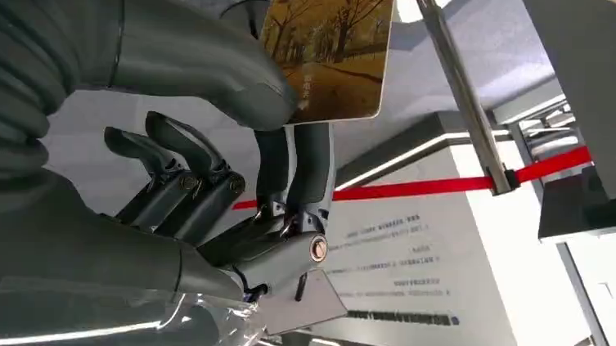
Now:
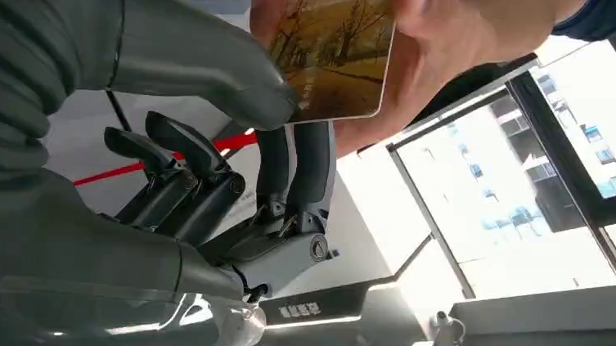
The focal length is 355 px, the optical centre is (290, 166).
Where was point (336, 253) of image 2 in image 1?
[456, 322]
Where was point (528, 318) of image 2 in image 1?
out of view
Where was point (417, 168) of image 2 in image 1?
[583, 250]
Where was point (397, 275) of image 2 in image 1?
out of view
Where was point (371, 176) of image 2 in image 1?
[519, 245]
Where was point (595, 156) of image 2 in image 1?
out of view
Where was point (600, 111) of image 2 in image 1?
out of view
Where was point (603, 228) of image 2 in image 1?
out of view
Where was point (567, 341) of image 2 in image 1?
out of view
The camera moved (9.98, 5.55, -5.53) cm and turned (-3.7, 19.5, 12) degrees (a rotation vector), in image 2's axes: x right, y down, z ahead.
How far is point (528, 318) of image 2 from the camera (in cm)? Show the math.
Match in image 1: out of view, so can't triangulate
Depth by eye ≈ 303.7 cm
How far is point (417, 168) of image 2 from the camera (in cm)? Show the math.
Match in image 1: (583, 250)
Lens distortion: small
Corrected for the turn = (583, 250) rotated by (3.7, -19.5, -12) degrees = (425, 174)
Shift in x = 425 - 417 = 8 px, too small to triangulate
Depth by eye ≈ 420.8 cm
